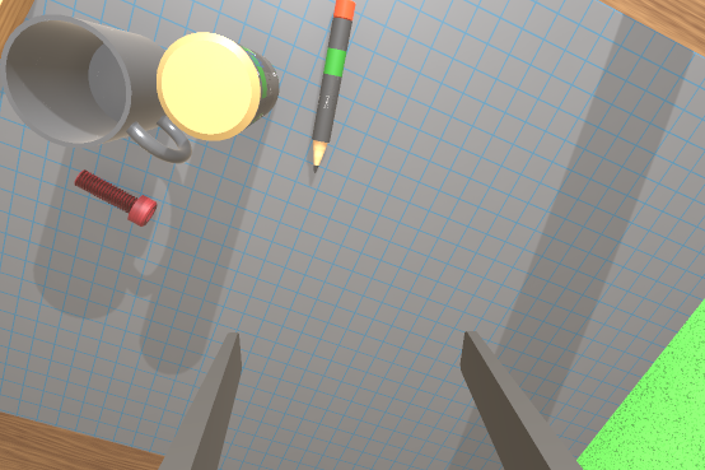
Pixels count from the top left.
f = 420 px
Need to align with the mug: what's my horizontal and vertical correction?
0.193 metres left and 0.077 metres up
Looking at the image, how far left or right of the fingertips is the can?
0.064 metres left
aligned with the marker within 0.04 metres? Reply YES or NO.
NO
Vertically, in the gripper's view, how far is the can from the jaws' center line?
0.079 metres up
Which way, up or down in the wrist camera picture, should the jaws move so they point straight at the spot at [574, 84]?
up
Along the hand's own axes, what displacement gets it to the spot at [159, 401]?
0.182 metres left, 0.239 metres down and 0.236 metres forward
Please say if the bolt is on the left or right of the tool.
left
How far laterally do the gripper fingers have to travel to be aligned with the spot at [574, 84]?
0.200 metres right
